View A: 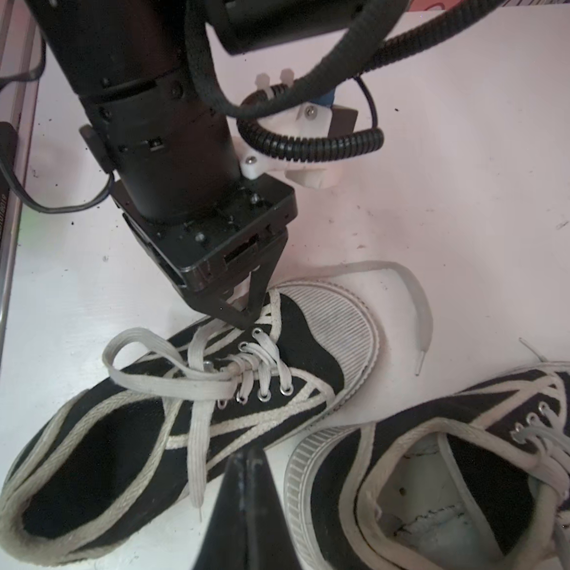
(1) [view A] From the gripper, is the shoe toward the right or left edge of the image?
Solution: left
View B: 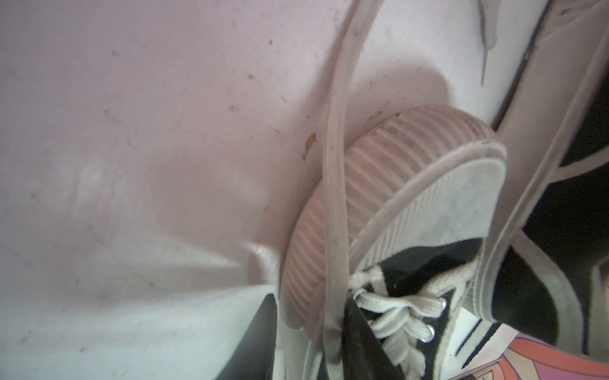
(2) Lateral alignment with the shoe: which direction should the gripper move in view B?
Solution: right
